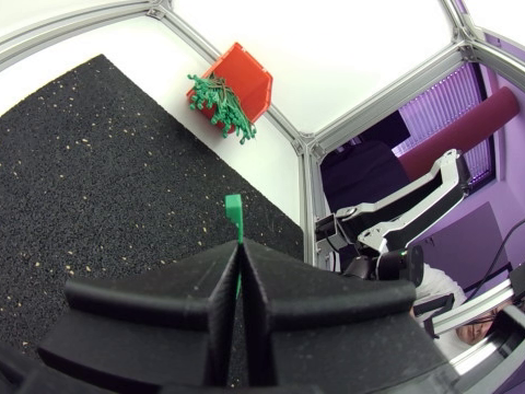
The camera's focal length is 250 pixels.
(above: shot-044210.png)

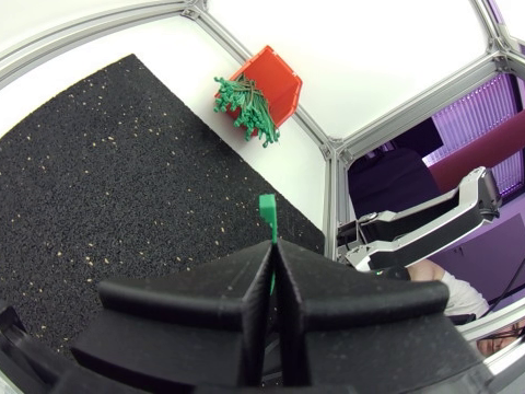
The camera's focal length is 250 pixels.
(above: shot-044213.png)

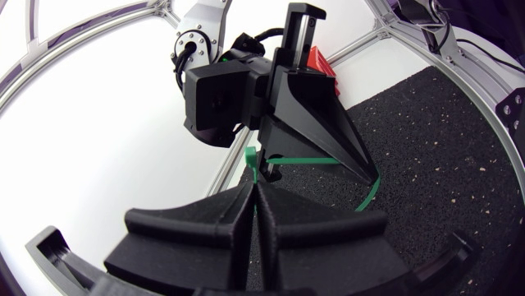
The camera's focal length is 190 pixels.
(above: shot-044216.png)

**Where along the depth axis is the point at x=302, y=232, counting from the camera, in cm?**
3.7 centimeters.

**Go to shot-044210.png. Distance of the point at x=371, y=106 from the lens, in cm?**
72.7 centimeters.

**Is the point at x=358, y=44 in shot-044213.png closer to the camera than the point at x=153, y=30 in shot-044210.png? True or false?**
False.

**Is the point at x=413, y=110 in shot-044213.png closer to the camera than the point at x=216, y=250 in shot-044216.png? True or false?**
False.

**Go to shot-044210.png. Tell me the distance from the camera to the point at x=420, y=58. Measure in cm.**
60.4 centimeters.

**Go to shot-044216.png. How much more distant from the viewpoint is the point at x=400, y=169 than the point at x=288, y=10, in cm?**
9.0 centimeters.

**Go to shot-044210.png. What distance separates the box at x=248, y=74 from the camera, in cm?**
60.1 centimeters.

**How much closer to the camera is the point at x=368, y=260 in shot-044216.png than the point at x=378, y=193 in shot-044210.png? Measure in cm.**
98.5 centimeters.

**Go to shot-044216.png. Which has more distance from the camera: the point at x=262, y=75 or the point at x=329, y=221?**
The point at x=262, y=75.

